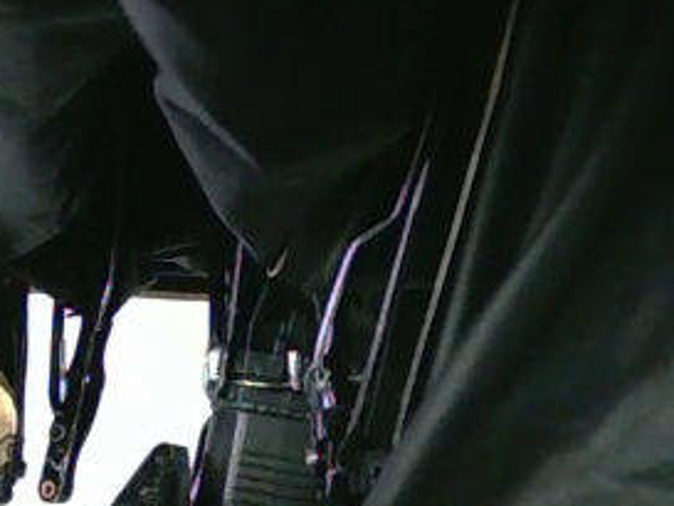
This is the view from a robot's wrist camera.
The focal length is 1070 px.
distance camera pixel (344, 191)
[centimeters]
11.3

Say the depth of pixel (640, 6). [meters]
0.107

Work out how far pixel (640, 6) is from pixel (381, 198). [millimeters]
32

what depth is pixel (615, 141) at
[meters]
0.103

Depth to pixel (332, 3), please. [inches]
3.8

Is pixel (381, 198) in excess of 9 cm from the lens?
yes

